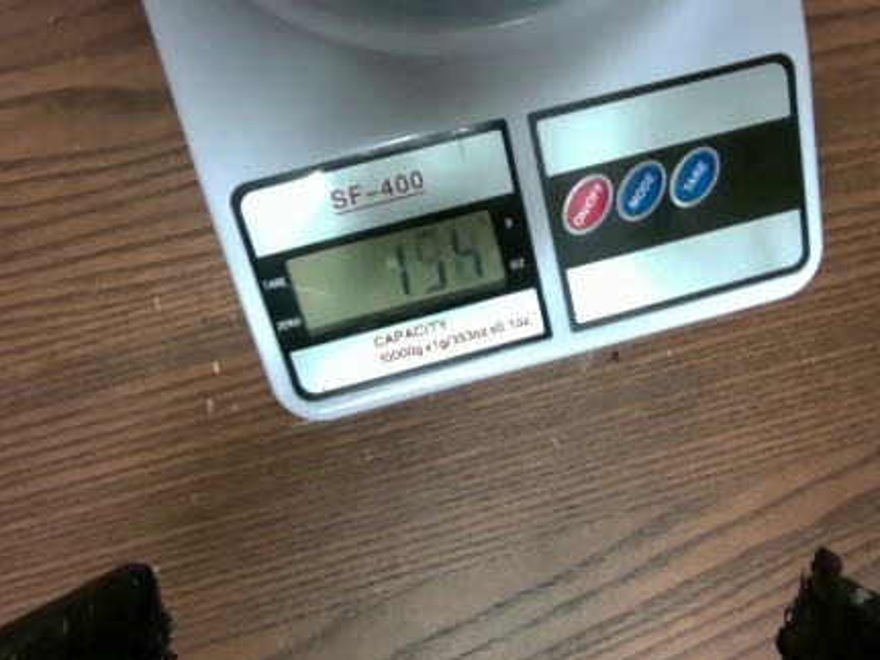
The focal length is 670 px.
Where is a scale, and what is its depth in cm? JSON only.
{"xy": [509, 174], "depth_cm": 16.2}
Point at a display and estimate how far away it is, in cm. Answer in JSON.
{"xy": [395, 272], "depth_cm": 16.5}
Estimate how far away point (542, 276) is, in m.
0.171
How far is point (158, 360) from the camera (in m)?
0.181
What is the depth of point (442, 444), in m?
0.193
